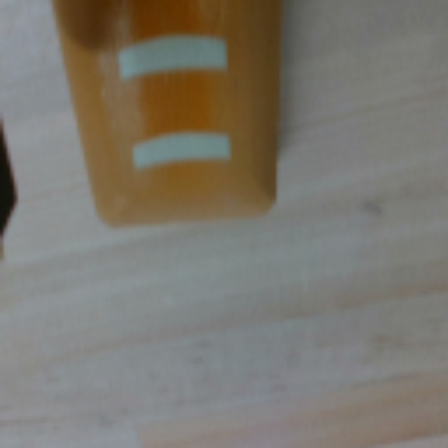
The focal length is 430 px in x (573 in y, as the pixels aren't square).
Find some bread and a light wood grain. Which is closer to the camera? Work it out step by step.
Bread: at (166, 106), depth ≈ 9.0 cm
Light wood grain: at (264, 334), depth ≈ 16.2 cm
Compare the depths: 9.0 < 16.2
Closer to the camera: bread
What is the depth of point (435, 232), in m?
0.141
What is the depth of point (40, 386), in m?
0.173
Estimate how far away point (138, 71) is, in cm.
8.7
